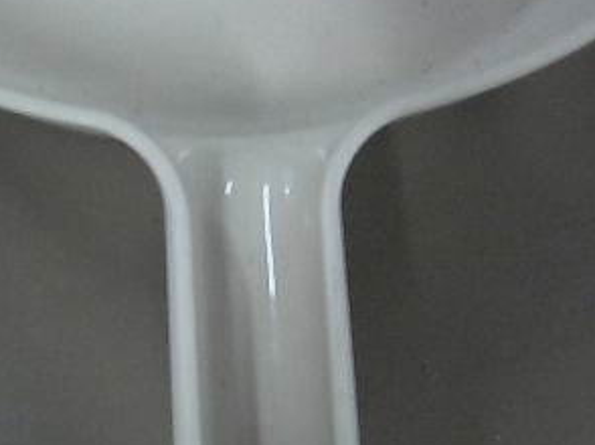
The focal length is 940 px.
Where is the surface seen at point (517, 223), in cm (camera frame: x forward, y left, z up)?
(23.8, -5.3, -0.1)

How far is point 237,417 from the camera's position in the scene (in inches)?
6.22

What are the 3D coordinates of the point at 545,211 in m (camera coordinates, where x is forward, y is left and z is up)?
(0.239, -0.060, 0.002)

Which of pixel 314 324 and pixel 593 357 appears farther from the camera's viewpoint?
pixel 593 357

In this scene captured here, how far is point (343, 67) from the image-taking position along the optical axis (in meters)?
0.23

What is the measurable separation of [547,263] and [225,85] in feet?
0.29

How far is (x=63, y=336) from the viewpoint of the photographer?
0.22 meters

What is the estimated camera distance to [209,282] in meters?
0.16

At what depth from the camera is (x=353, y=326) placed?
23.0 cm

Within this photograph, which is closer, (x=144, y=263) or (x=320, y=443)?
(x=320, y=443)

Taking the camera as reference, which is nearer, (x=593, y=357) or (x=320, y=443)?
(x=320, y=443)

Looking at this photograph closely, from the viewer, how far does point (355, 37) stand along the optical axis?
228mm

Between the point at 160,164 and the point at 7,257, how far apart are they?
7.5cm

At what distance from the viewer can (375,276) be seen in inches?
9.15

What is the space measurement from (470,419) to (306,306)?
0.09m

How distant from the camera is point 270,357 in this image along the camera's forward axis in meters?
0.16

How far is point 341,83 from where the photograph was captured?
0.743ft

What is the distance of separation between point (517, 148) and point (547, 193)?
0.043 feet

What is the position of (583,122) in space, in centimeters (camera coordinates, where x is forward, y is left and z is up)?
(24.3, -7.0, 2.4)

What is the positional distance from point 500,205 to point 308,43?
0.06 meters

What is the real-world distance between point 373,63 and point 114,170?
0.218ft
